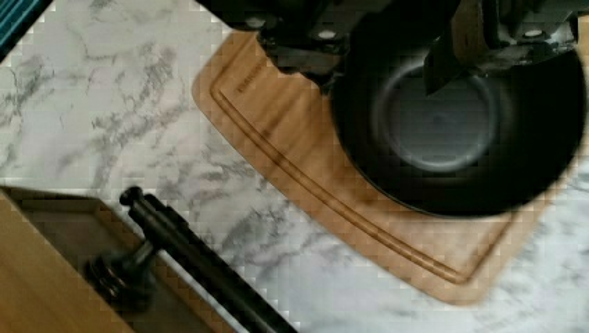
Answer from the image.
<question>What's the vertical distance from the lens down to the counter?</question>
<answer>~371 mm.</answer>
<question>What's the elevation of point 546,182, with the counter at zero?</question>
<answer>~79 mm.</answer>
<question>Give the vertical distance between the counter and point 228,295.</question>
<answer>~86 mm.</answer>
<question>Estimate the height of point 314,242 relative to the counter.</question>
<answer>~0 mm.</answer>
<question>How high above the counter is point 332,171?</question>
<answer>~19 mm.</answer>
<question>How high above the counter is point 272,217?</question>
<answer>~0 mm.</answer>
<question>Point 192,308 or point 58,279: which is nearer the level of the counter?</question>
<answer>Point 192,308.</answer>
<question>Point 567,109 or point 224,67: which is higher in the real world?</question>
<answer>Point 567,109.</answer>
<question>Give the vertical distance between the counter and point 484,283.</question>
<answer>~17 mm.</answer>
